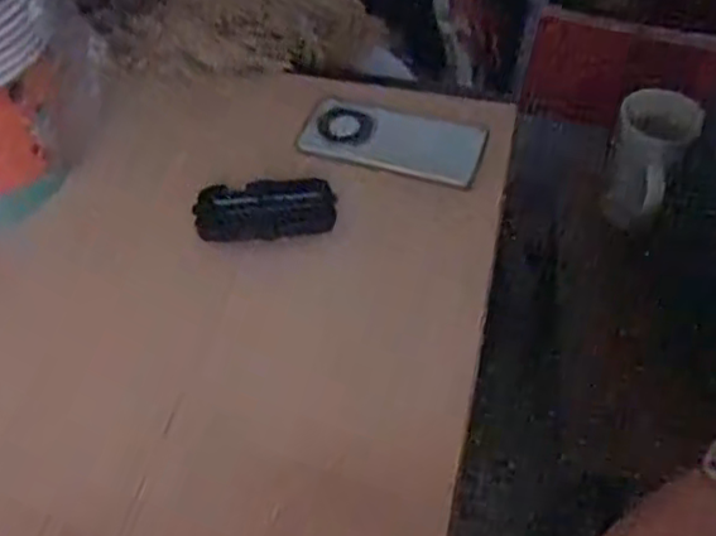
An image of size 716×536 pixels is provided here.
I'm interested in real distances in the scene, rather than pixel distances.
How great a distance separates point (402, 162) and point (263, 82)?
6.68 inches

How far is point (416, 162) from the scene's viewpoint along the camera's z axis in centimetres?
71.0

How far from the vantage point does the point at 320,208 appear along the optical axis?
0.659 m

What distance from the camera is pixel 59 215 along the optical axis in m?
0.678

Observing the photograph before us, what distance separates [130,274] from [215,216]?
0.121 metres

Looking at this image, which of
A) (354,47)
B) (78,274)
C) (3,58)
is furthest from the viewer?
(354,47)

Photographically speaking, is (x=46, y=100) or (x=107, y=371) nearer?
(x=46, y=100)

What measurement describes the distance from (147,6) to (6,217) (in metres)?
0.242

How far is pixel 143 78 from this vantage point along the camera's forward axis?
0.744m

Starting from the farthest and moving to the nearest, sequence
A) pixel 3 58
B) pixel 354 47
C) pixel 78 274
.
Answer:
pixel 354 47
pixel 78 274
pixel 3 58

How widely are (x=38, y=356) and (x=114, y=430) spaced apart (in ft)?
0.338

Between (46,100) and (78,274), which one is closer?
(46,100)

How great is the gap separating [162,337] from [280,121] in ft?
0.751

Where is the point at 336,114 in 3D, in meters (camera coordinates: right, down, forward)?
(-0.020, -0.142, 0.729)

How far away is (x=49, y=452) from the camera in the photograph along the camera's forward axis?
29.01 inches

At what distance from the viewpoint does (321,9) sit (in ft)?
2.674

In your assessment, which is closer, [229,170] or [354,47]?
[229,170]

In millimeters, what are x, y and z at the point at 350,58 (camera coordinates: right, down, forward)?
(-8, -215, 813)

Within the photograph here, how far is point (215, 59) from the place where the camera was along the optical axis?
0.770 metres

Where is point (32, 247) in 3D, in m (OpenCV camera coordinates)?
(-0.271, -0.017, 0.672)

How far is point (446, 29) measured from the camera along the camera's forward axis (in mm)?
1093

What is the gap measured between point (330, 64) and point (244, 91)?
0.338 feet

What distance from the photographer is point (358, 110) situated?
733mm
